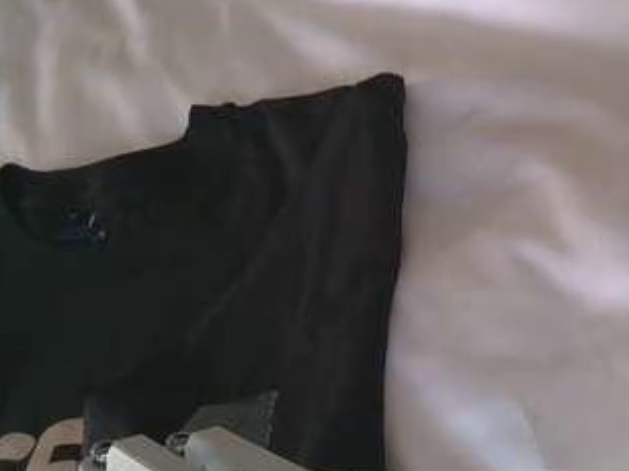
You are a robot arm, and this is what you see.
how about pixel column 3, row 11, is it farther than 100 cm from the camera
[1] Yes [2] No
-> [2]
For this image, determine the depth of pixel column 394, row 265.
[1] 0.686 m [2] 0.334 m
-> [2]
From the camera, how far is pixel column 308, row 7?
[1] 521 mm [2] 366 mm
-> [1]
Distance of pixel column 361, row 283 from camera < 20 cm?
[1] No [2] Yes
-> [1]
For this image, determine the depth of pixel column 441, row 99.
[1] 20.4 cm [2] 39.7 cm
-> [2]
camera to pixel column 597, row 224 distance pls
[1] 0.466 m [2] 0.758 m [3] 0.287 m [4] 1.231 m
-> [3]
